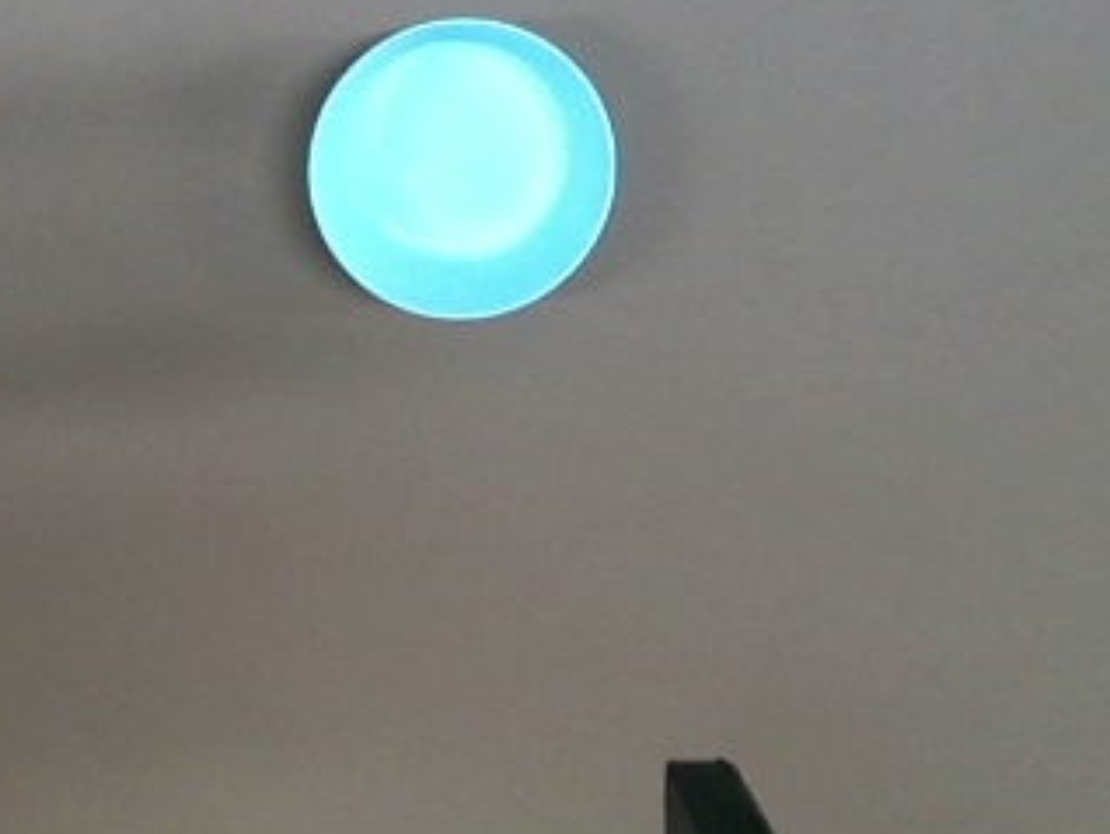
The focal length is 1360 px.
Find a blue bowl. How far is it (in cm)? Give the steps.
Position in the image: (462, 141)
Endpoints: (308, 169), (612, 169)
Size in pixels = 612 − 308 = 304 px
Physical size ≈ 12.2 cm
Distance = focal length × physical size ÷ size in pixels = 1360 × 12.2 ÷ 304 = 54.6 cm
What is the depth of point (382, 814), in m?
0.665
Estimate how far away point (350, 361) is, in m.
0.595
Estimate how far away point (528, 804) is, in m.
0.661
